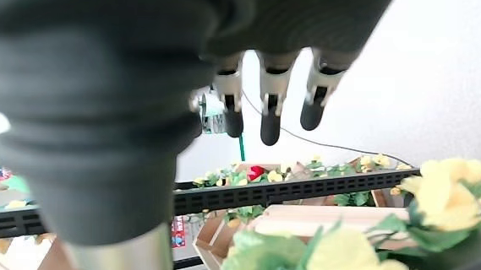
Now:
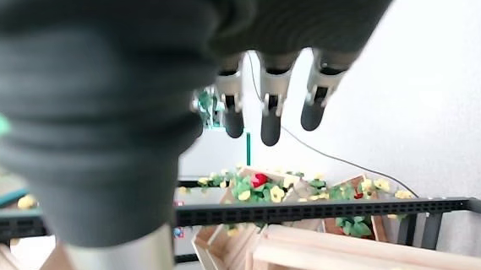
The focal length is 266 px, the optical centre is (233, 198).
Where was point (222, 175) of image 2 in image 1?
[218, 173]
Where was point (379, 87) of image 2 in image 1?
[366, 66]
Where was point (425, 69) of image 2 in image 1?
[410, 41]
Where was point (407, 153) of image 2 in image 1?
[402, 128]
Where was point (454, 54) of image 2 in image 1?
[437, 21]
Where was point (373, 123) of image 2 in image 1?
[364, 103]
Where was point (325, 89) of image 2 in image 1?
on the gripper
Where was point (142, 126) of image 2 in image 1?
on the gripper
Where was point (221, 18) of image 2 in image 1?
on the gripper
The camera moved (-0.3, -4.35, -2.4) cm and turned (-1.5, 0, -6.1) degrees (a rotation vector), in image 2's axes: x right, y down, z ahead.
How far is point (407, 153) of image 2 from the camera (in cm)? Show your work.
Same point in image 1: (402, 128)
Lens distortion: small
With the camera's turn undone = (402, 128) rotated by (1.5, 0, 6.1) degrees = (410, 139)
Shift in y = 139 - 153 = -14 px
Pixels from centre = 139 - 198 = -59 px
Depth = (focal length * move down - pixels from centre * move ahead) / shift = (266 * (-4.35) - (-59) * (-2.4)) / (-14) = (-1157.1 - 141.6) / (-14) = -1298.7 / (-14) = 92.8 cm
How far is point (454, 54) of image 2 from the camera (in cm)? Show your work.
Same point in image 1: (437, 21)
Lens distortion: small
With the camera's turn undone = (437, 21) rotated by (1.5, 0, 6.1) degrees = (459, 34)
Shift in y = 34 - 54 = -20 px
Pixels from centre = 34 - 198 = -164 px
Depth = (focal length * move down - pixels from centre * move ahead) / shift = (266 * (-4.35) - (-164) * (-2.4)) / (-20) = (-1157.1 - 393.6) / (-20) = -1550.7 / (-20) = 77.5 cm
